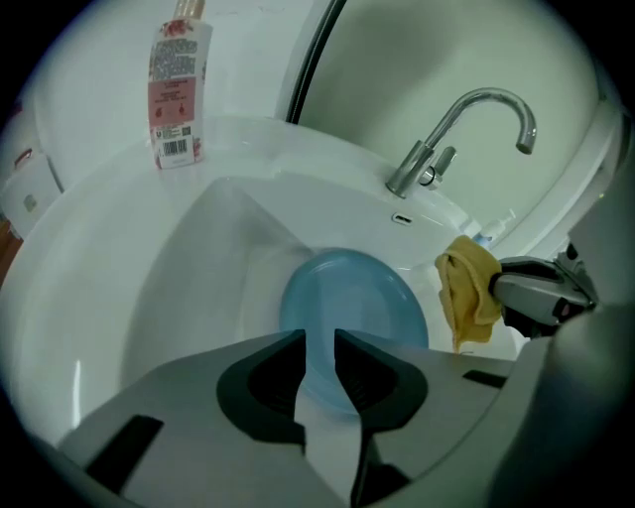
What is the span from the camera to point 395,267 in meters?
0.331

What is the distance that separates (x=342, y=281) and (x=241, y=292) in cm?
15.7

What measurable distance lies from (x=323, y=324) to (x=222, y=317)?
13.5 centimetres

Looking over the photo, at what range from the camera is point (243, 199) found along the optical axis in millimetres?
182

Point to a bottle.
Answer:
(177, 94)

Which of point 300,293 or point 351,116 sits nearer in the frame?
point 300,293

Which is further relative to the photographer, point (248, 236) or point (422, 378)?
point (248, 236)

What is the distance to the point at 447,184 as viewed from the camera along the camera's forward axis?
42.8 centimetres

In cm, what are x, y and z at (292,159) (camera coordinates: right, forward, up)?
(-4.1, 19.8, 14.2)

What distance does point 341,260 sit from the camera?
25.6 centimetres

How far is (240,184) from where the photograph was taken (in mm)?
168

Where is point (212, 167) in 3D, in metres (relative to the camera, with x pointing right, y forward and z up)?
(-0.139, 0.154, 0.115)

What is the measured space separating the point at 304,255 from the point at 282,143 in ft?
0.640

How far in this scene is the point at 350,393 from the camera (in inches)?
2.96

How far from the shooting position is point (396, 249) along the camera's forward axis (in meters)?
0.296

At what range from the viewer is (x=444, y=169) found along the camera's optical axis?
0.229m

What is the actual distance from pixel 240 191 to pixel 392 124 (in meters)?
0.425

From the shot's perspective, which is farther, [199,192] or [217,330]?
[217,330]
